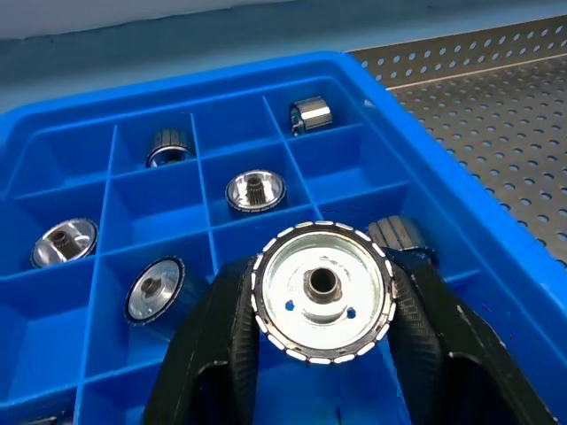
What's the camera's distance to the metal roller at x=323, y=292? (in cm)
I'd say 8.3 centimeters.
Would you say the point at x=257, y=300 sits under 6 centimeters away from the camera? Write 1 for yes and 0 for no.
0
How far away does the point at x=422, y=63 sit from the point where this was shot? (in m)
I'd say 0.336 meters.
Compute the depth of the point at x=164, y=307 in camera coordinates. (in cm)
About 14.6 centimeters.
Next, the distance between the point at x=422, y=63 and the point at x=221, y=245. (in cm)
Around 28.5 centimeters, point to point.
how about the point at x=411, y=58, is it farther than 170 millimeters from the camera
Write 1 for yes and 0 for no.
1
